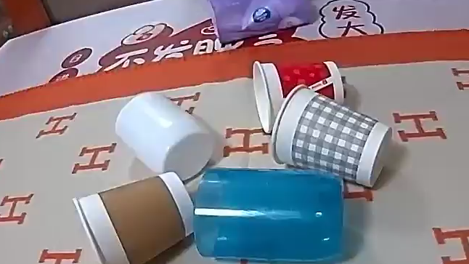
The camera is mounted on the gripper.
The grey checked cup seen at <332, 137> is the target; the vertical direction the brown-sleeved paper cup seen at <138, 222> needs to travel in the image is up.
The red dotted cup seen at <295, 79> is offset from the white cup seen at <165, 132>, in the camera's directions, by 12.3 centimetres to the right, 5.1 centimetres up and 0.3 centimetres forward.
Vertical direction in the photo, the blue translucent cup seen at <268, 224> to the grey checked cup seen at <332, 137>: up.
Horizontally in the image, the white cup seen at <165, 132> is, relative to the blue translucent cup seen at <268, 224>, to the left.
To be horizontally centred in the photo, the grey checked cup seen at <332, 137> would need to move left.
Moving the grey checked cup seen at <332, 137> over to the brown-sleeved paper cup seen at <138, 222> requires a horizontal shift in the frame to the left.
